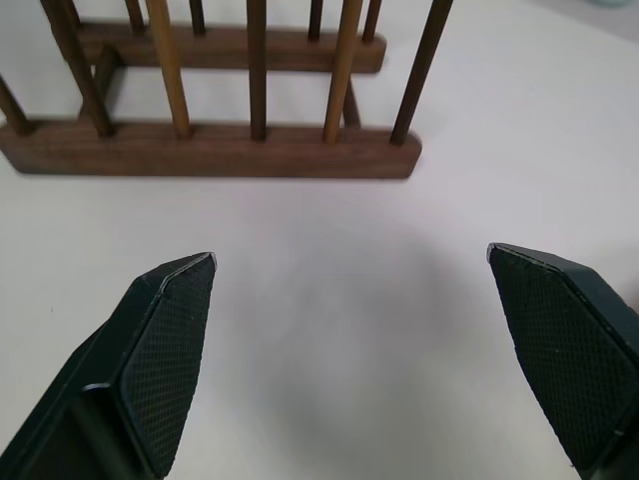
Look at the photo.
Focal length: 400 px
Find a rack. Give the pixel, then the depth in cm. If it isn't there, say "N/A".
[215, 151], 19 cm
